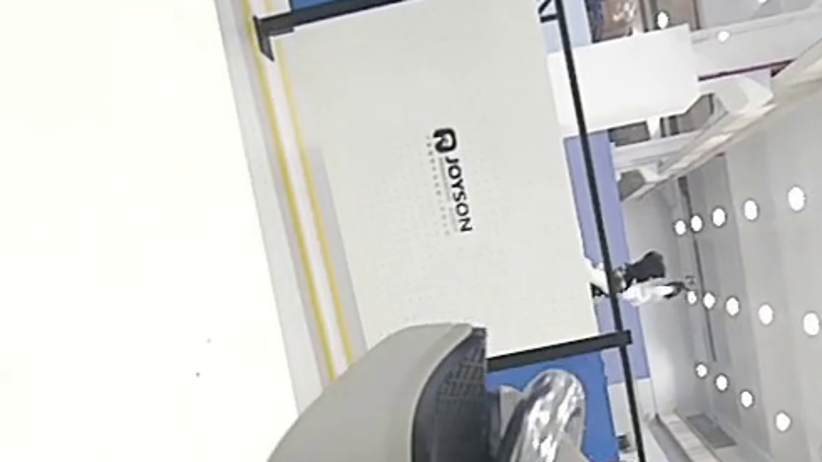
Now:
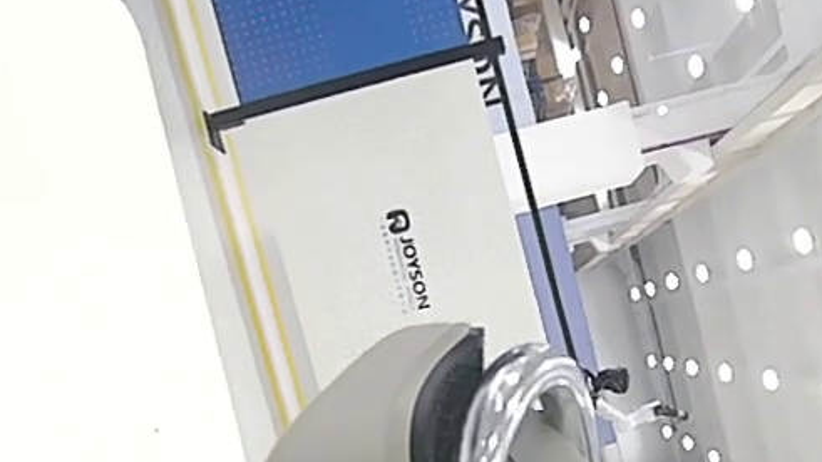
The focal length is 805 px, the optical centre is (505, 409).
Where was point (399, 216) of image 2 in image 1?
[446, 135]
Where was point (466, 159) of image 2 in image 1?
[517, 78]
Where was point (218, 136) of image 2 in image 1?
[267, 42]
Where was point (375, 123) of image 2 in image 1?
[427, 35]
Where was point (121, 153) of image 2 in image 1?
[180, 64]
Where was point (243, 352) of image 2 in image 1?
[284, 264]
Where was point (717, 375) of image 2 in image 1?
[757, 316]
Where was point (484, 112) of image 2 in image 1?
[539, 29]
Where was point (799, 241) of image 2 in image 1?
out of view
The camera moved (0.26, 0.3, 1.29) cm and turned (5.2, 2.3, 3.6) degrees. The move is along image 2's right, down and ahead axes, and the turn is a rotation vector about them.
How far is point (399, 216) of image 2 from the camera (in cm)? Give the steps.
Match in image 1: (446, 135)
Lens distortion: small
Without the rotation = (446, 135) rotated by (-5.2, -2.3, -3.6) degrees = (401, 218)
Shift in x = 401 - 399 = 2 px, too small to triangulate
Depth by eye ~ 308.5 cm
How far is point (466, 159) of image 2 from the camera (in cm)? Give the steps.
Match in image 1: (517, 78)
Lens distortion: small
Without the rotation = (517, 78) rotated by (-5.2, -2.3, -3.6) degrees = (467, 161)
Shift in y = 161 - 159 = 2 px, too small to triangulate
Depth by eye ~ 304.3 cm
